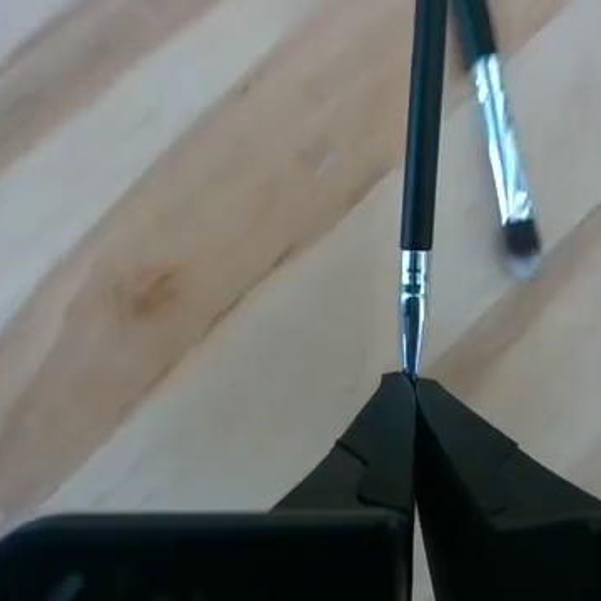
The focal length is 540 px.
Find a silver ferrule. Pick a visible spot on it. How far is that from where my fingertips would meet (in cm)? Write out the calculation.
Where the fingertips would meet: pixel (410, 400), depth ≈ 11.0 cm
Silver ferrule: pixel (506, 159), depth ≈ 14.1 cm
Ahead = object depth − fingertip depth = 14.1 − 11.0 = 3.1 cm
Right of the fingertips ≈ 2.8 cm
Down from the fingertips ≈ -5.7 cm
Distance = √(ahead² + right² + down²) = √(3.1² + 2.8² + (-5.7)²) = 7.1 cm
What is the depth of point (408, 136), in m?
0.14
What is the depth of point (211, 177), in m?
0.14
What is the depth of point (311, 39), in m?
0.14
